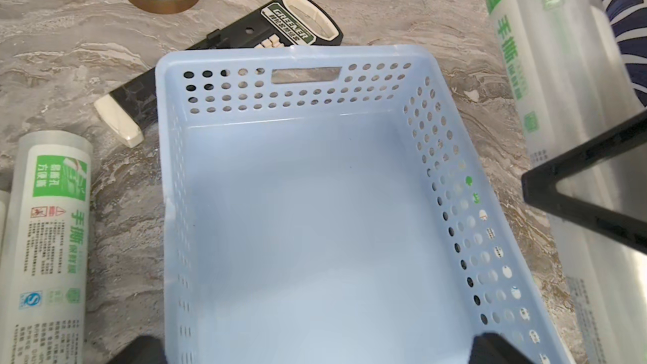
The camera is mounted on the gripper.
Suppose a robot must pull the green label at pixel column 61, row 172, not push it, so it ends up further off-centre in the image. Which side of the green label at pixel column 61, row 172 should the gripper hold, right or left? Left.
Is 'go right' good advice for getting the gripper to the green label at pixel column 61, row 172, judging by the camera view? No.
